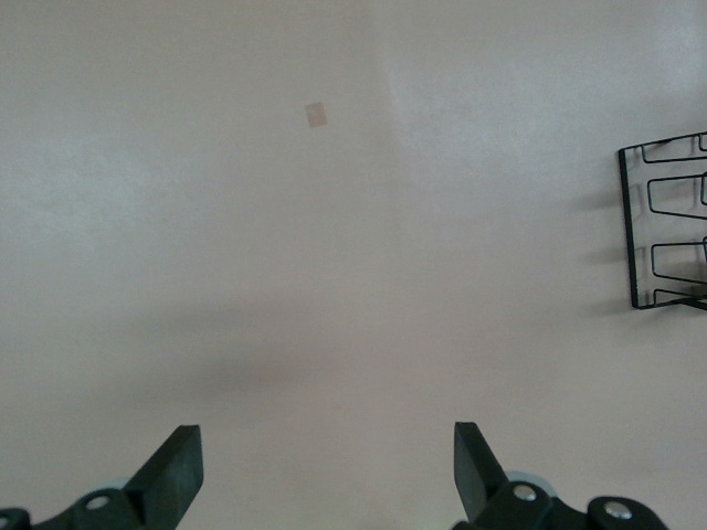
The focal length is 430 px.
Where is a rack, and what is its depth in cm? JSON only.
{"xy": [664, 171], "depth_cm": 58.0}
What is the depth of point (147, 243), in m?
0.594
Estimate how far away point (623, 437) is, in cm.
63.5
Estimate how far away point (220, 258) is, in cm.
59.7
